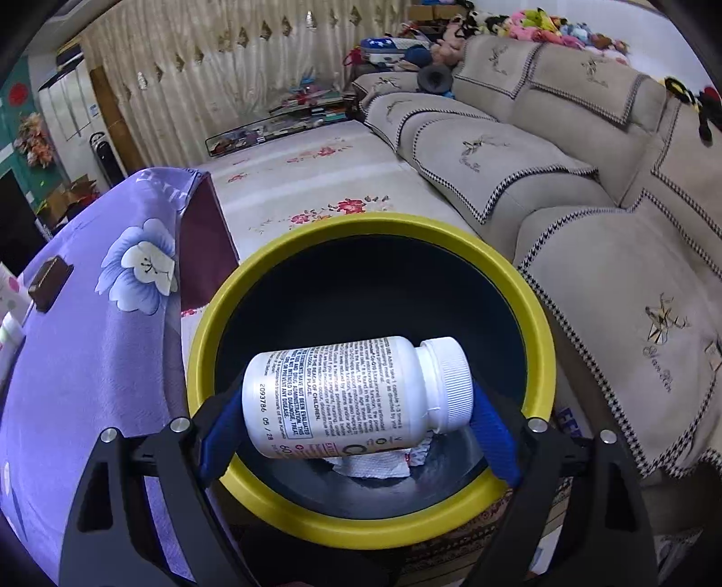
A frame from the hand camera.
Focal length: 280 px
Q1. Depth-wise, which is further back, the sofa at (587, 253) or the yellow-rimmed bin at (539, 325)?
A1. the sofa

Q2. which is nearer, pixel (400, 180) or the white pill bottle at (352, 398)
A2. the white pill bottle at (352, 398)

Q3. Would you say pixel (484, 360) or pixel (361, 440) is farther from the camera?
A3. pixel (484, 360)

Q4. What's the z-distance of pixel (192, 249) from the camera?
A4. 39 cm

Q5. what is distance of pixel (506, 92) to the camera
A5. 102 cm

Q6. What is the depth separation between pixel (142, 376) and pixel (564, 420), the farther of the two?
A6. 43 cm

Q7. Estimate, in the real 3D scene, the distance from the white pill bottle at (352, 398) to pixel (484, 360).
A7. 14 cm

